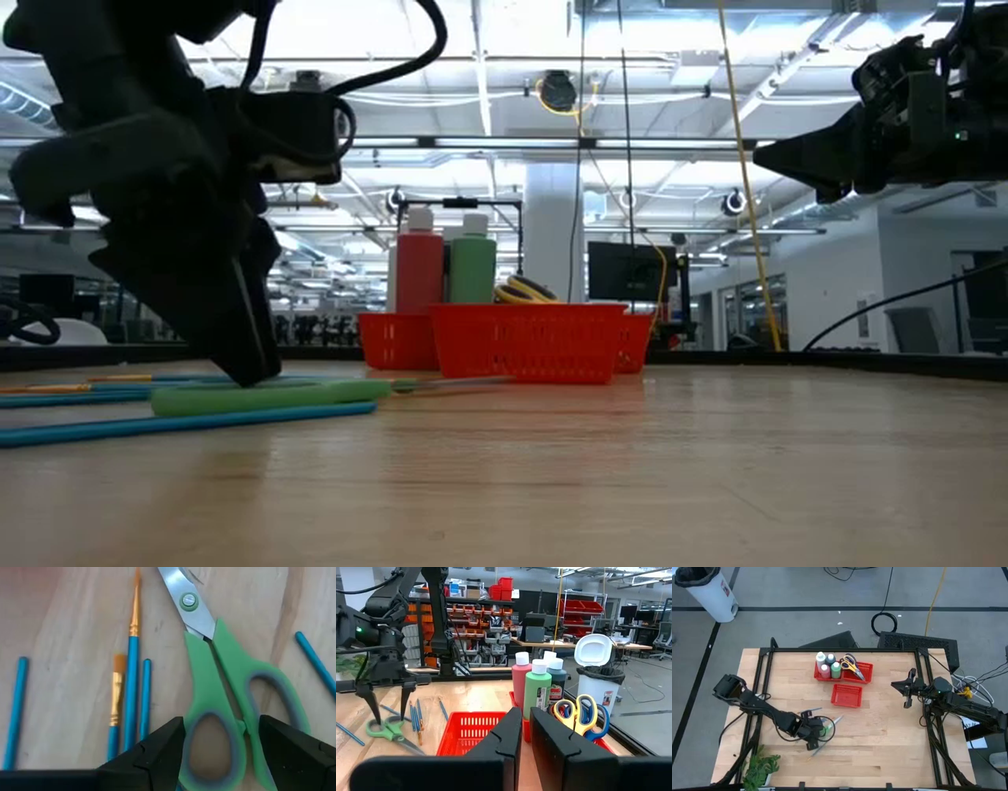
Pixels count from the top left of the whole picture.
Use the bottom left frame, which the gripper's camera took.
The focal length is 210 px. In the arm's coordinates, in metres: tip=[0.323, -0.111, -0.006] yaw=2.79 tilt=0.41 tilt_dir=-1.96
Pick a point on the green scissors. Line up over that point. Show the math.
Green scissors: pixel (230, 716)
Going straight down, the gripper lands at: (219, 722)
Gap right in the picture ≈ 0.005 m
Gap up in the picture ≈ 0.003 m
Picture right, in the arm's axes = (cos(yaw), sin(yaw)) = (cos(2.79), sin(2.79)) = (-0.939, 0.344)
Picture up, in the arm's axes = (-sin(yaw), cos(yaw)) = (-0.344, -0.939)
Move = gap right × picture right + gap up × picture up = 0.005 × (-0.939, 0.344) + 0.003 × (-0.344, -0.939) = (-0.006, -0.001) m
Goal = tip + move = (0.323, -0.111) + (-0.006, -0.001) = (0.317, -0.112) m
Length of the move = √((-0.006)² + (-0.001)²) = 0.006 m
Already lined up (within 0.02 m)? 0.006 < 0.02, so yes
